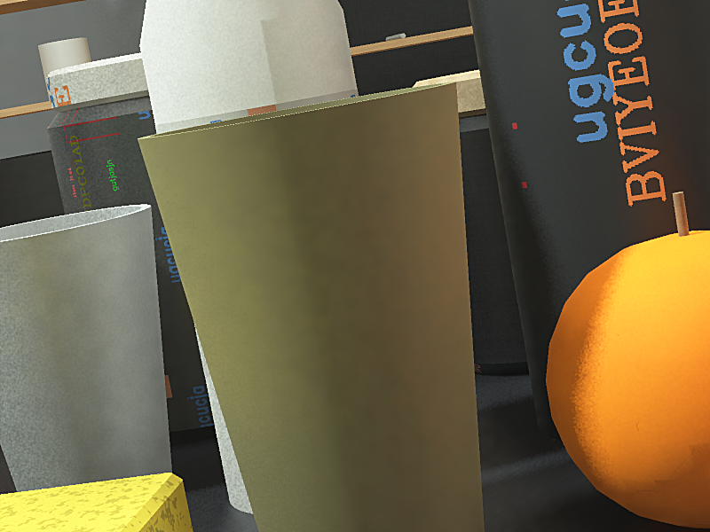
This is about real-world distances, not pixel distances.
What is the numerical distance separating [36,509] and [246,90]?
0.129 m

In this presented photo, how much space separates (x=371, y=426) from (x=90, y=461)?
0.469 ft

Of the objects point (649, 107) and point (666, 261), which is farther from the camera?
point (649, 107)

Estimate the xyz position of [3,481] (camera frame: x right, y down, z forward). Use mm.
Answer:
(-125, 77, 486)

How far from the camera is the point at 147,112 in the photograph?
0.472 metres

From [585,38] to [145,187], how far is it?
0.564ft

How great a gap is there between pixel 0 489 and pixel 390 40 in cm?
154.1

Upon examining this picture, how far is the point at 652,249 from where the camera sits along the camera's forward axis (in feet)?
1.038

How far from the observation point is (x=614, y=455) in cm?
30.5

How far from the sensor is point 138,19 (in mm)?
4176

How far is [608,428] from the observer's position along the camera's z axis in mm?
303

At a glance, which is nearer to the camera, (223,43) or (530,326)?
(223,43)

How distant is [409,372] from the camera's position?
12.23 inches

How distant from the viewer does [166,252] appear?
0.479 meters

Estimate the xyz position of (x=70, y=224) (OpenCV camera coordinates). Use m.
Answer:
(-0.097, -0.014, 0.469)

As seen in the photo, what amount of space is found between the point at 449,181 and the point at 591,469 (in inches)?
2.91

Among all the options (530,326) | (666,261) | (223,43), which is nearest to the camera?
(666,261)

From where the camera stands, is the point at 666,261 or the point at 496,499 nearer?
the point at 666,261

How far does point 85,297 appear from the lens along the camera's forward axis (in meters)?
0.412

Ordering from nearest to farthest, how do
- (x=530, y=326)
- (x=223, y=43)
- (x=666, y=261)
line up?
1. (x=666, y=261)
2. (x=223, y=43)
3. (x=530, y=326)

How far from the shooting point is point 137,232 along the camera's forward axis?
42.5 cm

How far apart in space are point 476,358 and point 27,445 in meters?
0.172

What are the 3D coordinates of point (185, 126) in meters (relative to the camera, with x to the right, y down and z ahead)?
(-0.047, -0.039, 0.379)
